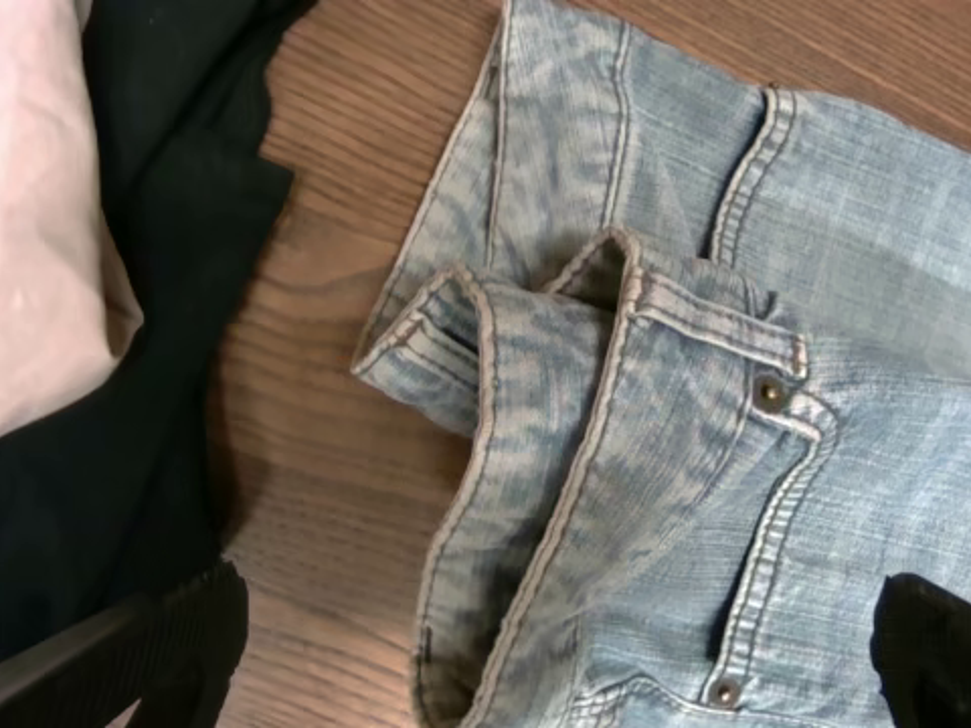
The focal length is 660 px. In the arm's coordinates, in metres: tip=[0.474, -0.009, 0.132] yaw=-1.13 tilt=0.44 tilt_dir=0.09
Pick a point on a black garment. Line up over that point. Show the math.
Black garment: pixel (73, 524)
Going straight down, the gripper lands at: (498, 444)
Offset right in the image: about -0.123 m
Offset up in the image: about -0.017 m
Image right, in the arm's axes = (cos(yaw), sin(yaw)) = (cos(-1.13), sin(-1.13)) = (0.427, -0.904)
Image up, in the arm's axes = (-sin(yaw), cos(yaw)) = (0.904, 0.427)
Move = offset right * image right + offset up * image up = -0.123 * (0.427, -0.904) + (-0.017) * (0.904, 0.427) = (-0.068, 0.104) m
Goal = tip + move = (0.474, -0.009) + (-0.068, 0.104) = (0.406, 0.095) m
Distance to move = sqrt((-0.068)^2 + 0.104^2) = 0.124 m
Lined up already (within 0.02 m)? 0.124 >= 0.02, so no
